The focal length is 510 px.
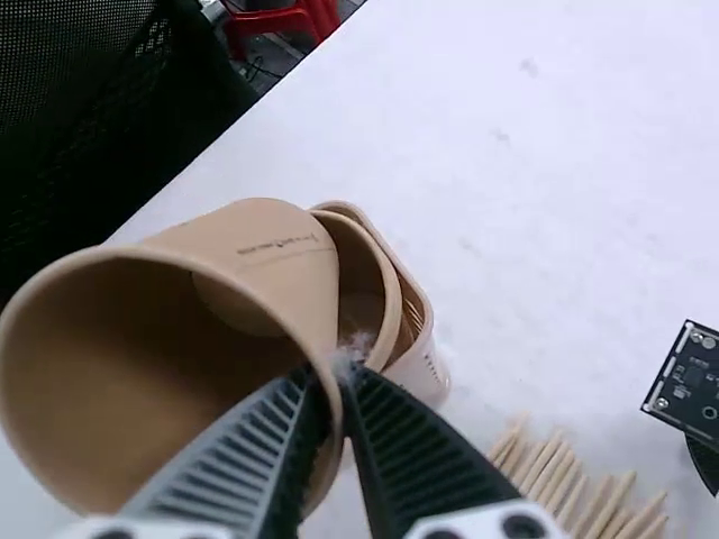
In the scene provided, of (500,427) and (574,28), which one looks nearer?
(500,427)

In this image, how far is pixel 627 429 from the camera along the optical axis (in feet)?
0.976

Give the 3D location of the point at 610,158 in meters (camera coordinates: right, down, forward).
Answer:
(0.177, -0.078, 0.360)

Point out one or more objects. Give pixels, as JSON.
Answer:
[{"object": "paper cup", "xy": [146, 347]}, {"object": "basket", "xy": [431, 376]}]

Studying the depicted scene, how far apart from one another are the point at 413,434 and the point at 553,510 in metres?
0.236

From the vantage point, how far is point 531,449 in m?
0.305

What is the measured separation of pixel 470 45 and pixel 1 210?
1.716 ft

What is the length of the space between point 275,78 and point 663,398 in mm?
1376

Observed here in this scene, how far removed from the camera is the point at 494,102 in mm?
397

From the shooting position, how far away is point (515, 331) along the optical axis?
33.2cm

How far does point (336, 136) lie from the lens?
0.419 meters

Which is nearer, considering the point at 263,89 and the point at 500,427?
the point at 500,427

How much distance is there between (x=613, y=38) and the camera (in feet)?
1.292

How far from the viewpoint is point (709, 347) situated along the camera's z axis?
0.182m

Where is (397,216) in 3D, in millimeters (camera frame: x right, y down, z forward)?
(28, -40, 381)

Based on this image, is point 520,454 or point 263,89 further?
point 263,89

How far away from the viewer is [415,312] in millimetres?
197

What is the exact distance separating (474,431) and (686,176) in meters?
0.223
